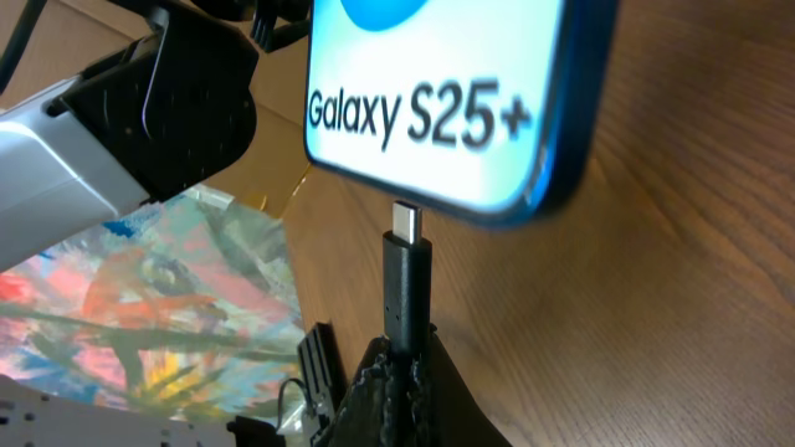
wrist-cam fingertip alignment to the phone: right: 0.8cm and up: 6.6cm
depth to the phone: 5.5cm
